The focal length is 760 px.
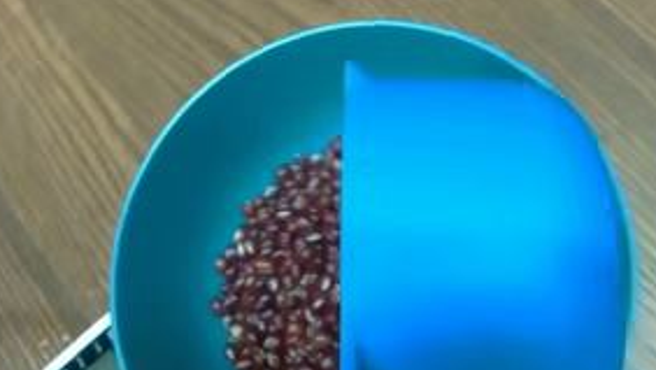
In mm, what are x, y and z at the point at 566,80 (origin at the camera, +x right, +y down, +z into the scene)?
(111, -49, 345)

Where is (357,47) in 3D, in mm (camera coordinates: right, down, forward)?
(11, -49, 267)

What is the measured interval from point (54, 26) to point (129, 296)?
21.0 centimetres

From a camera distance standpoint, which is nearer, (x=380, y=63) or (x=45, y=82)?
(x=380, y=63)

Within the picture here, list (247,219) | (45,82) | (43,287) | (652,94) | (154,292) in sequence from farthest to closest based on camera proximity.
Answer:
1. (45,82)
2. (43,287)
3. (652,94)
4. (247,219)
5. (154,292)

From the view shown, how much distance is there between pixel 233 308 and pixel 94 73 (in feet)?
0.563

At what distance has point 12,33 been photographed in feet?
1.345

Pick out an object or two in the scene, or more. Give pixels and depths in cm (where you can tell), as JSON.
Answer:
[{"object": "bowl", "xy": [161, 238], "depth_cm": 26.9}, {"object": "scoop", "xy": [480, 266]}]

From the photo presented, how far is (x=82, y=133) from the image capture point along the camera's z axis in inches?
15.12

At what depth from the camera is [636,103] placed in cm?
33.5

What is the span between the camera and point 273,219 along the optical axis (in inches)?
11.69

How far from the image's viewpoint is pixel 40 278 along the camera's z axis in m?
0.366

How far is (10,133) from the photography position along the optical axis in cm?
39.2

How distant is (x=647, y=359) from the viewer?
305 millimetres

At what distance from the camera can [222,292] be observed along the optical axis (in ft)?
0.947

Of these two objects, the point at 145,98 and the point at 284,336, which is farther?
the point at 145,98

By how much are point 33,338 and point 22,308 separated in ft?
0.053

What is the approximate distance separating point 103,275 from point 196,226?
99mm
